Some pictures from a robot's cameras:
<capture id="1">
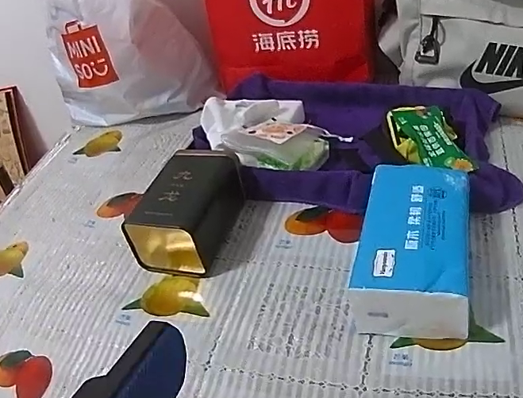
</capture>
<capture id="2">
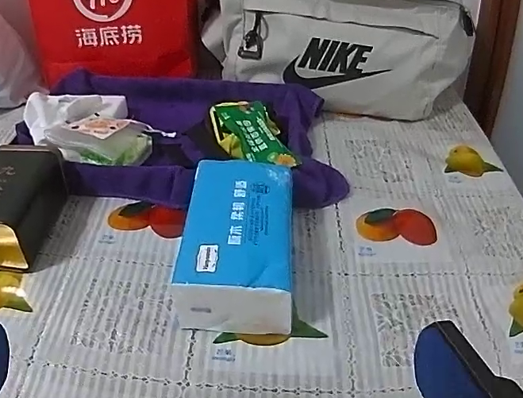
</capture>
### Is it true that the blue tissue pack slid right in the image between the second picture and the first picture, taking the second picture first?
Yes

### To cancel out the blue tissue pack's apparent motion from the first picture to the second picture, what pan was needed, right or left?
Left

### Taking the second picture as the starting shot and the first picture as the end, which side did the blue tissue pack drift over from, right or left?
Left

